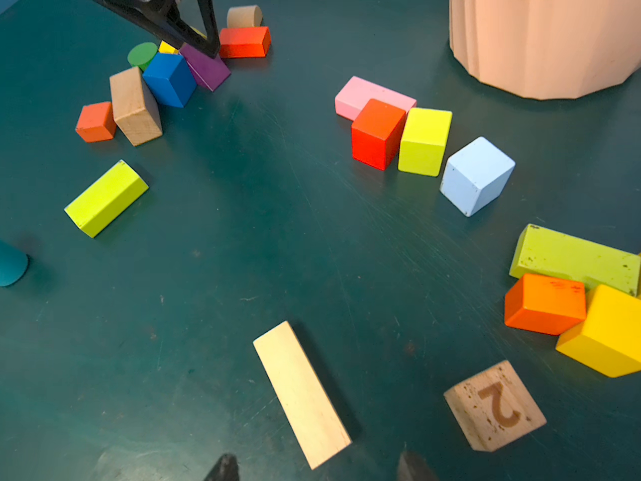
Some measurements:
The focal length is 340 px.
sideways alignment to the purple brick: 10.2 cm to the left
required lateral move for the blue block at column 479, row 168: right
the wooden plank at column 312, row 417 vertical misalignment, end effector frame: 5.8 cm down
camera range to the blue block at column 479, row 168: 21.9 cm
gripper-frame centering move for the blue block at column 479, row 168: 10.7 cm to the right; 5.2 cm up
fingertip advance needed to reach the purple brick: 31.3 cm
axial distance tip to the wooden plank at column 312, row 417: 7.4 cm
